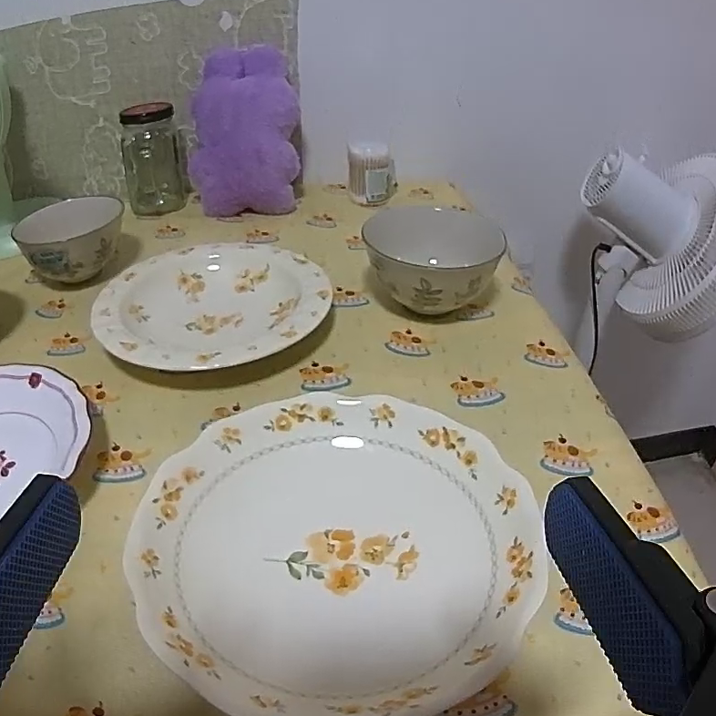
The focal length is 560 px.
**Sweeping across the picture rightward, which of the white fan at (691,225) or the purple plush toy gets touched first?**
the purple plush toy

**If you rotated the image a full 360 degrees, which side of the purple plush toy would the white fan be on, right or left?**
right

**If fog creeps into the image from the bottom edge, which of the purple plush toy or the white fan is swallowed first?**
the white fan

